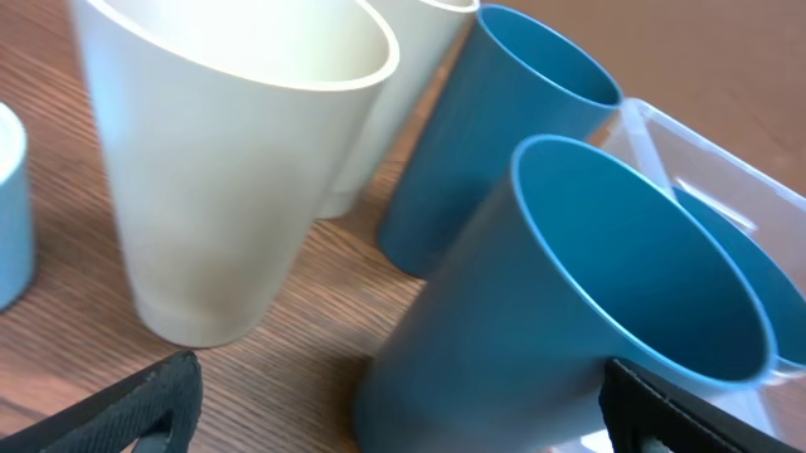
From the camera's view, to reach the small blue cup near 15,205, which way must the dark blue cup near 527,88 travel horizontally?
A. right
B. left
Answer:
B
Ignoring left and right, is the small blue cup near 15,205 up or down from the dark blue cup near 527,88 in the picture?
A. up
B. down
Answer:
B
